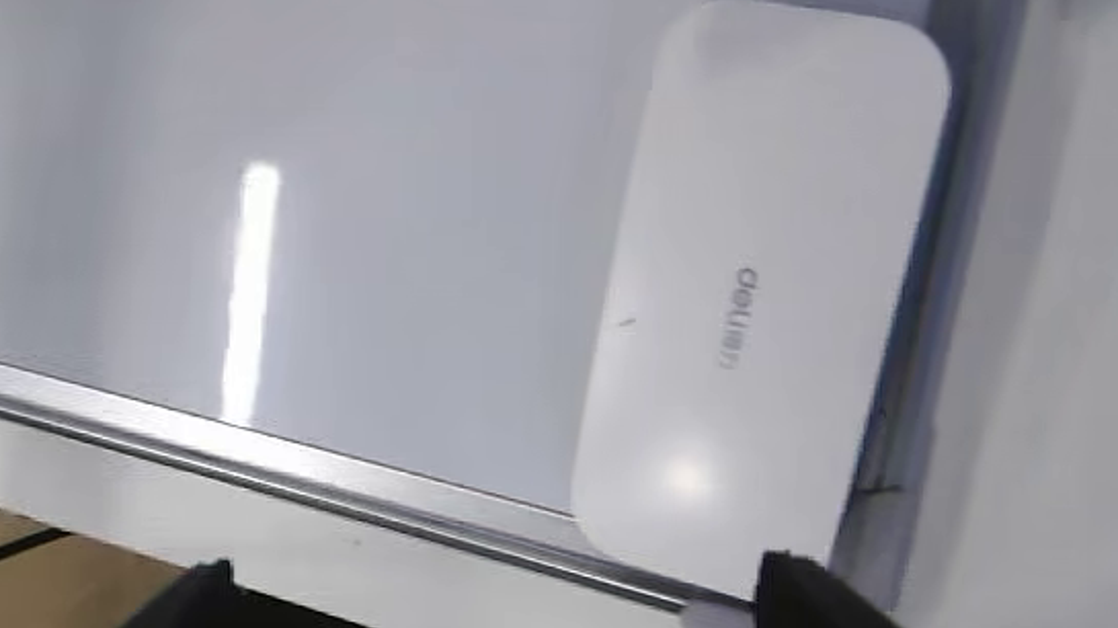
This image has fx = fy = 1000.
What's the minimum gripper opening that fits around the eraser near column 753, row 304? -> 6.2 cm
